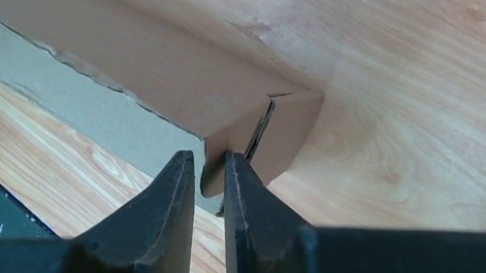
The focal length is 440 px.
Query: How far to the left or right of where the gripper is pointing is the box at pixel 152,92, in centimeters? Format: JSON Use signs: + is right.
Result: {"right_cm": -1.4}
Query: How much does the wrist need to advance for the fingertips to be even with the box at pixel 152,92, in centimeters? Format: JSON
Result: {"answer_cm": 2.7}
